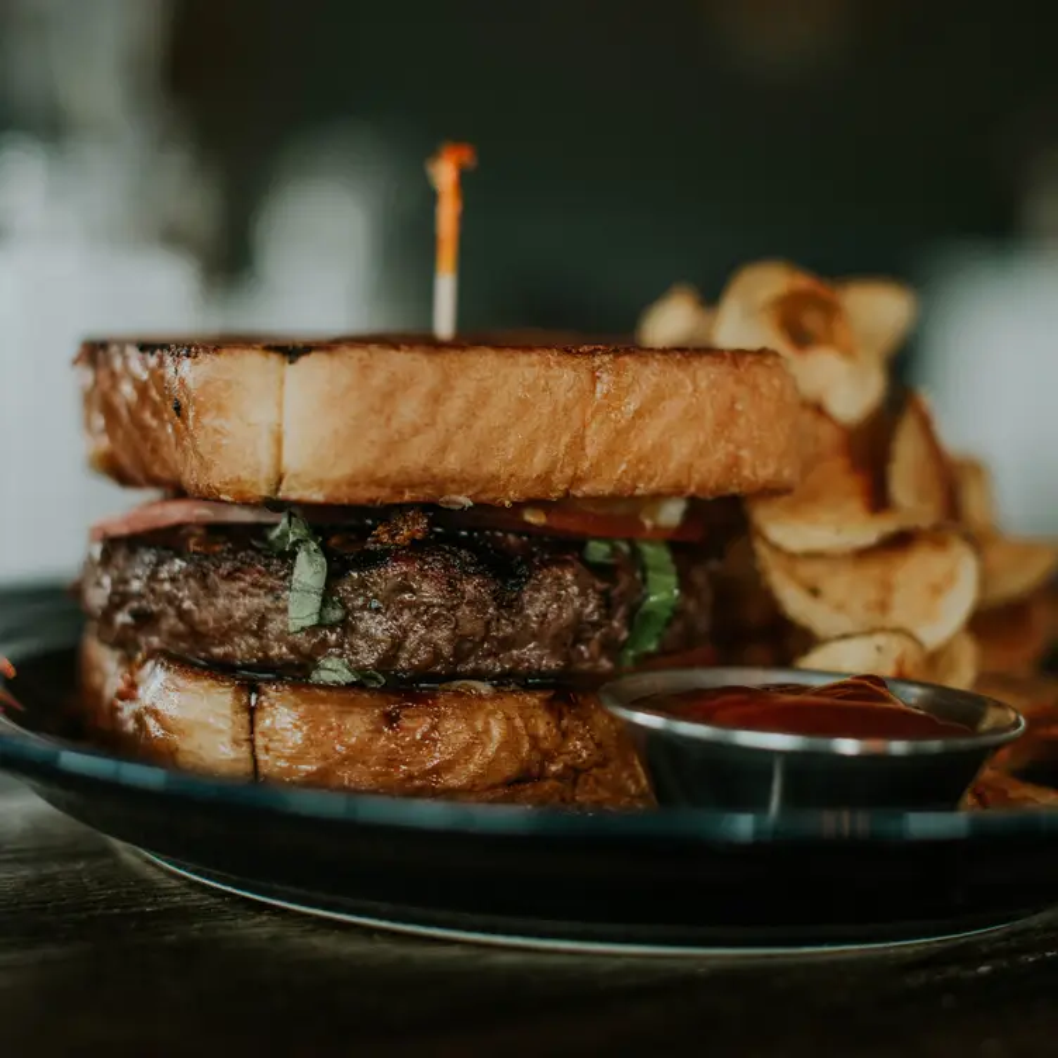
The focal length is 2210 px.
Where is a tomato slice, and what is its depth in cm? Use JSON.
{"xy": [595, 519], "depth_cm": 37.1}
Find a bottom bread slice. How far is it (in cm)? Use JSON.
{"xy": [363, 733], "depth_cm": 35.4}
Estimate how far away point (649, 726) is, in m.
0.324
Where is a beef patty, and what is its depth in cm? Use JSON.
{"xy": [380, 602], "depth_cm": 35.4}
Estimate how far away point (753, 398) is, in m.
0.378
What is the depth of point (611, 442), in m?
0.362
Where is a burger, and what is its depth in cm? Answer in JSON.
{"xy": [408, 556], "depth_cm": 35.5}
